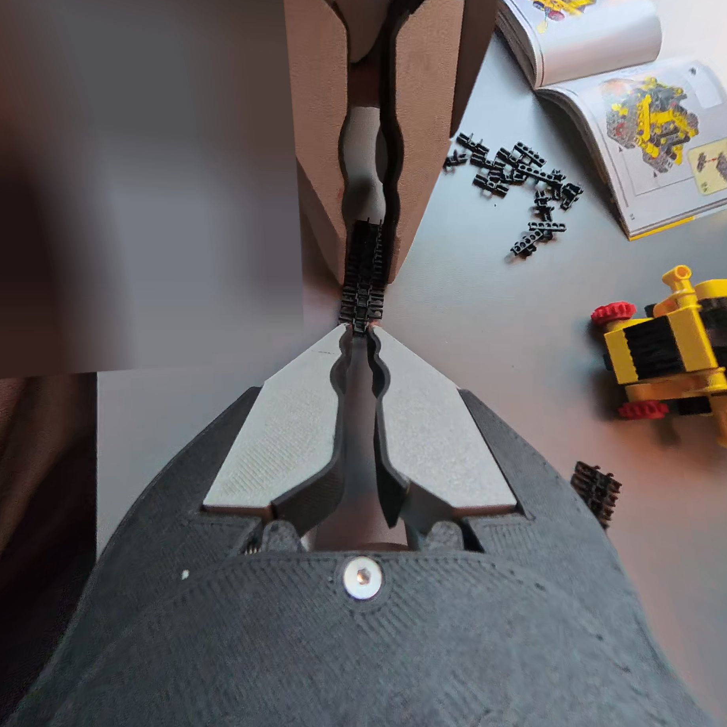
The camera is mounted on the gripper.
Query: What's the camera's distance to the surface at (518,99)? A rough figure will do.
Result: Its depth is about 21 cm.
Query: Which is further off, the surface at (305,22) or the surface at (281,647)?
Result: It would be the surface at (305,22).
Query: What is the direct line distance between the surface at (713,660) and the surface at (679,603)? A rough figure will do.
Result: About 2 cm apart.
